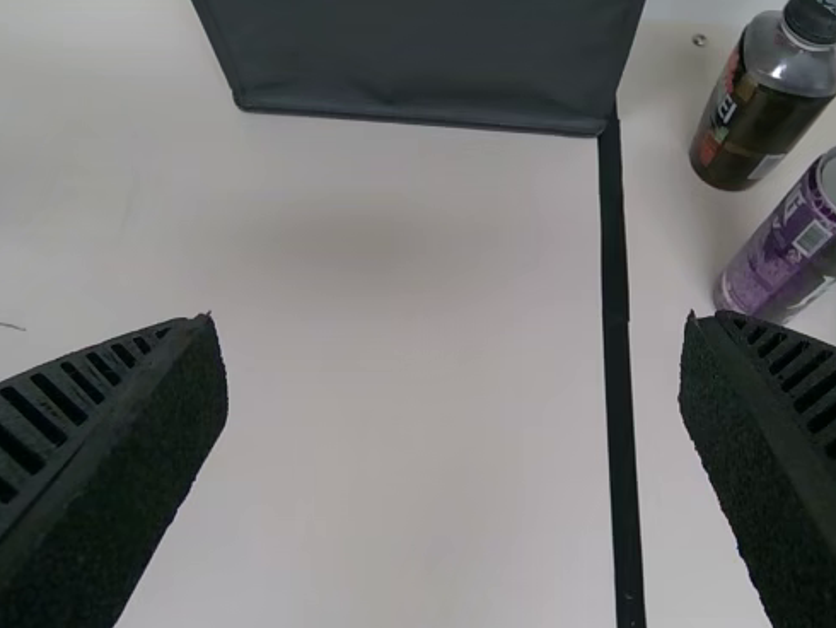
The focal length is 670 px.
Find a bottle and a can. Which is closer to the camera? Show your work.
Bottle: at (773, 94), depth ≈ 42.9 cm
Can: at (816, 229), depth ≈ 36.1 cm
Compare the depths: 36.1 < 42.9
Answer: can
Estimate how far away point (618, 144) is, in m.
0.544
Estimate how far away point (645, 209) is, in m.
0.518
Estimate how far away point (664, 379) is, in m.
0.460
